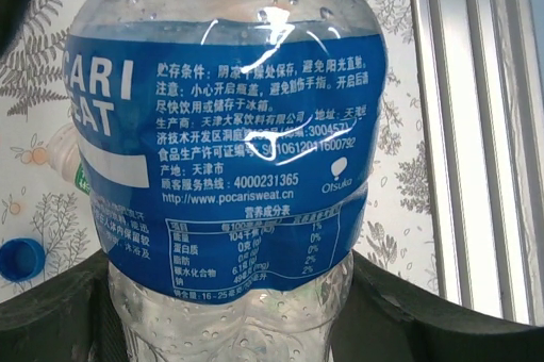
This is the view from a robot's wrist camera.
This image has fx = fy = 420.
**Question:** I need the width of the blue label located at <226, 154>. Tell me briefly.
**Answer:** Something like 5.1 cm.

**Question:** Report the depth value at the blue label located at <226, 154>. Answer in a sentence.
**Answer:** The blue label located at <226, 154> sits about 6.4 cm away.

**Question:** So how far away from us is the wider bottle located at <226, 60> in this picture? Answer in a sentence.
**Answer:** That's 6.0 cm.

